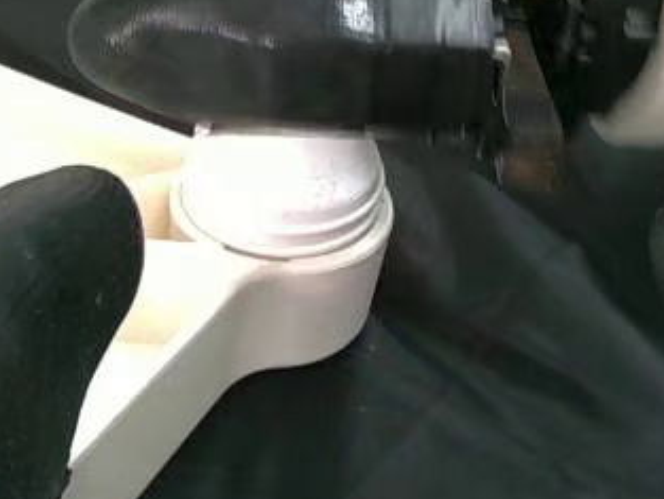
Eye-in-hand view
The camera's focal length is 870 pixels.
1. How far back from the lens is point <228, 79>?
I'd estimate 14.7 cm.
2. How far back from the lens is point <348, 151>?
I'd estimate 20.1 cm.
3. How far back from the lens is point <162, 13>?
I'd estimate 14.4 cm.
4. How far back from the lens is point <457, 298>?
I'd estimate 26.1 cm.
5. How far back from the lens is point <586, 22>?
I'd estimate 15.2 cm.
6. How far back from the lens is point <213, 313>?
I'd estimate 19.4 cm.
